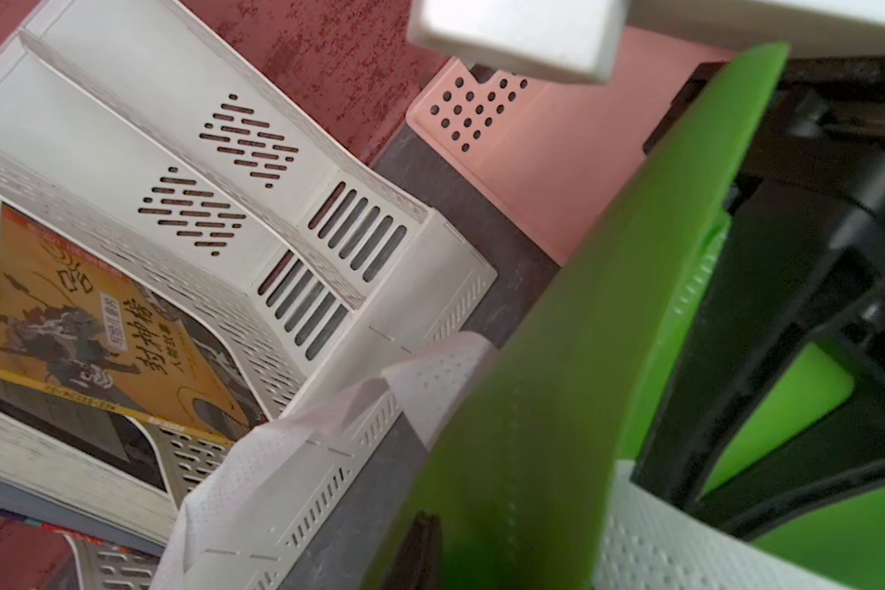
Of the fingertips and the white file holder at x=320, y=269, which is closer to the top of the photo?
the white file holder at x=320, y=269
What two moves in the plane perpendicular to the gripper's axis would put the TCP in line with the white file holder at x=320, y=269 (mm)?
148 millimetres to the left / 165 millimetres down
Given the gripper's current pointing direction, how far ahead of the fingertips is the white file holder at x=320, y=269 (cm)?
36.5 centimetres
